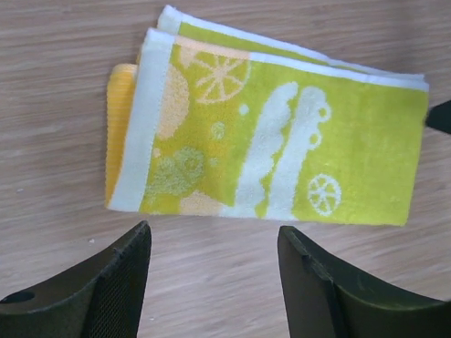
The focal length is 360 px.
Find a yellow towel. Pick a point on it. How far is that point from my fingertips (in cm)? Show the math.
Where the fingertips would meet: pixel (217, 232), depth ≈ 14.9 cm
Yellow towel: pixel (239, 132), depth ≈ 27.2 cm
Ahead = object depth - fingertip depth = 27.2 - 14.9 = 12.3 cm
Right of the fingertips ≈ 1.4 cm
Down from the fingertips ≈ -6.1 cm
Distance = √(ahead² + right² + down²) = √(12.3² + 1.4² + (-6.1)²) = 13.8 cm
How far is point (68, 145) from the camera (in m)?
0.254
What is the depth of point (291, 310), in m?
0.121
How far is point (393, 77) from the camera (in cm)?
29.6
